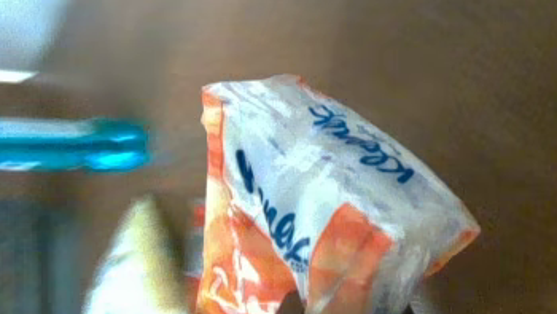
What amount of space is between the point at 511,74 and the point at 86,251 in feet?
1.765

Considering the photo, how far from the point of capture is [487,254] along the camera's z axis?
0.144 metres

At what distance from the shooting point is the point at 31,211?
1.987ft

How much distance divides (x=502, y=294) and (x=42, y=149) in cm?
32.6

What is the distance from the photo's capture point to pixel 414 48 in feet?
0.550

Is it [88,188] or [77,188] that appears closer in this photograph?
[88,188]

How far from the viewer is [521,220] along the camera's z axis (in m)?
0.134

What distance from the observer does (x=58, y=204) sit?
2.078 feet

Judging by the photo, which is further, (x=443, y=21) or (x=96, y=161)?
(x=96, y=161)

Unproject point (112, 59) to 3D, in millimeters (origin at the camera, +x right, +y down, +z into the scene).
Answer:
(-154, -92, 505)

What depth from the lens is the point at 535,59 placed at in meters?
0.130

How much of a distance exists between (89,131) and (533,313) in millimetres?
338

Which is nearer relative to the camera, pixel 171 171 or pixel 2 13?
pixel 171 171

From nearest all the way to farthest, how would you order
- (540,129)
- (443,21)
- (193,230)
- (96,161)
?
(540,129) → (443,21) → (193,230) → (96,161)

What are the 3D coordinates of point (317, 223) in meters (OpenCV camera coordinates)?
(0.006, 0.010, 0.080)

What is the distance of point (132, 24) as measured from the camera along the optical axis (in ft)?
1.475

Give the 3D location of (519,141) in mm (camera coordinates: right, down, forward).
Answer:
(66, -4, 134)

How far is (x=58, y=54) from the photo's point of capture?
2.483ft

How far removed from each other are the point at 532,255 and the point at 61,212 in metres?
0.583

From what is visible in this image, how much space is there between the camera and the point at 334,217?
0.255 ft

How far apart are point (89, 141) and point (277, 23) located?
0.206 meters

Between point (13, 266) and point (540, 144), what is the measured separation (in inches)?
22.60

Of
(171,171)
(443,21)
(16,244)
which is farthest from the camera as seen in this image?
(16,244)
